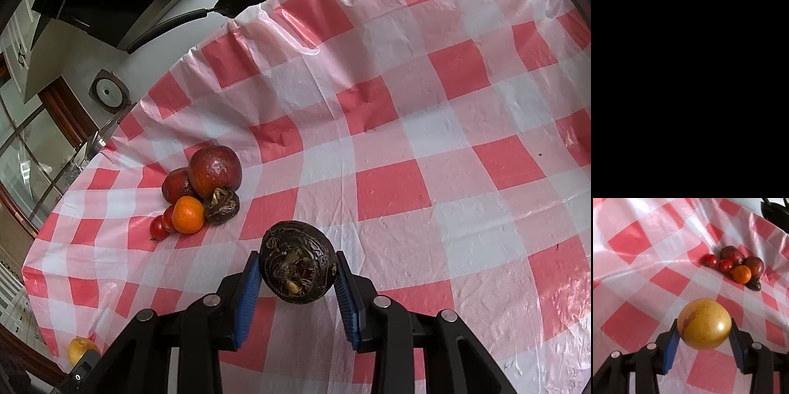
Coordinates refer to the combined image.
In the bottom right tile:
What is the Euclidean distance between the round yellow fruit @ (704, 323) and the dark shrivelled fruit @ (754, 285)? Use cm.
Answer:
About 24.5 centimeters.
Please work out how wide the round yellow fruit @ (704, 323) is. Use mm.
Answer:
45 millimeters, roughly.
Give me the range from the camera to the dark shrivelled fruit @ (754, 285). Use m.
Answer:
0.299 meters from the camera.
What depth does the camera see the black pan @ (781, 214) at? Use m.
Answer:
Approximately 0.422 meters.
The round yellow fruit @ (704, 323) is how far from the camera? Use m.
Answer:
0.092 meters.
